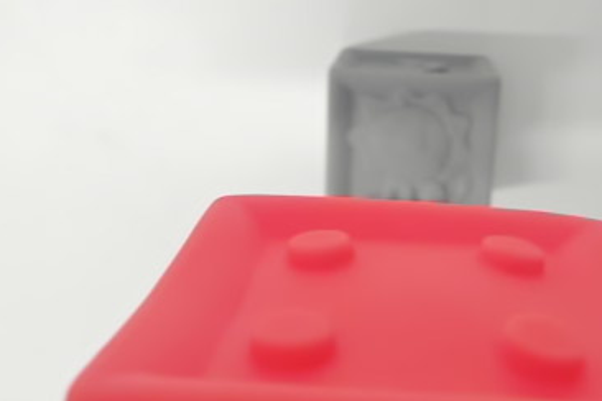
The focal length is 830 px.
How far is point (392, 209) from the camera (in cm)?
10.1
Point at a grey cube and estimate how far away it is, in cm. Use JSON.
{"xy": [410, 114], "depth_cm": 26.6}
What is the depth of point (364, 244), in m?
0.10
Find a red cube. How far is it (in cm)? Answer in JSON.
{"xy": [464, 365], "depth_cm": 7.1}
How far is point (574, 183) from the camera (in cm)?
32.5
